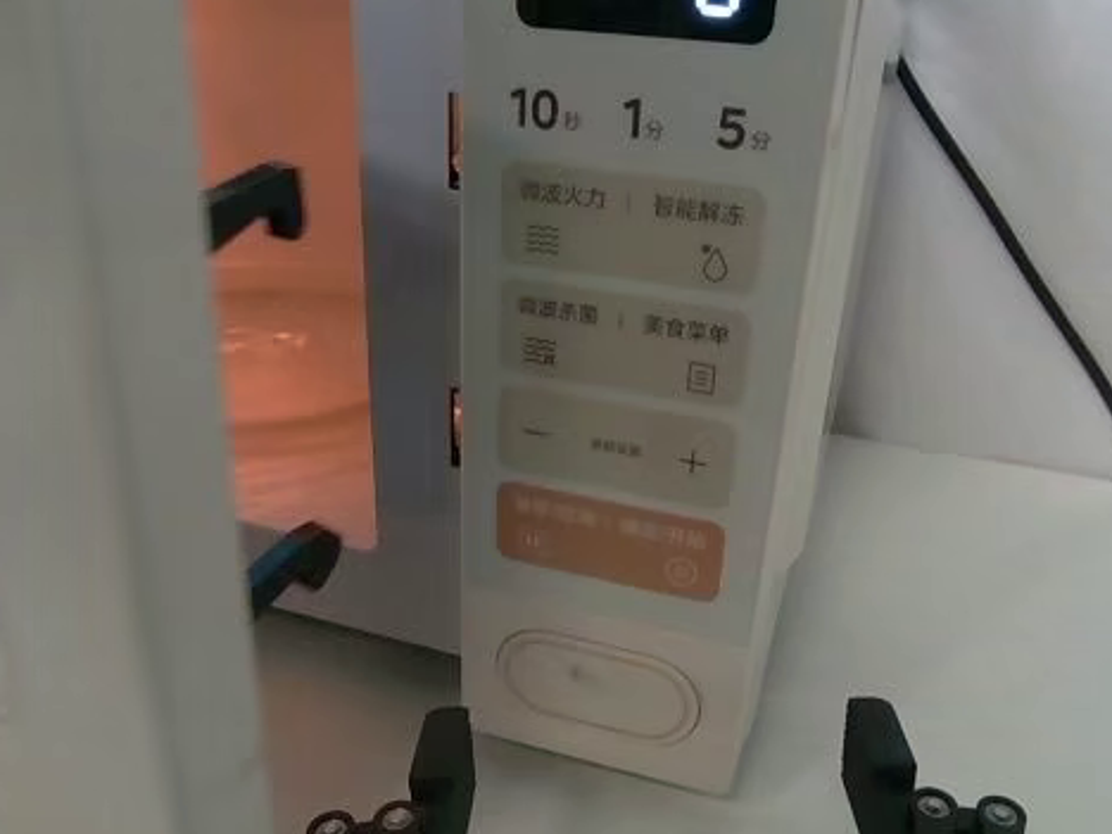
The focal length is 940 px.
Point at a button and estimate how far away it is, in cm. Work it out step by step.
Pixel: (597, 683)
Edges: (500, 658), (697, 714)
Size in the image = sqrt((697 - 500)^2 + (714 - 658)^2) = 205 px
True size ≈ 5.6 cm
Distance = focal length * true size / size in the image = 940 * 5.6 / 205 = 25.7 cm
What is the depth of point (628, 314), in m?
0.208
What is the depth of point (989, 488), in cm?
46.0
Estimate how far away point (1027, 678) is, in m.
0.329
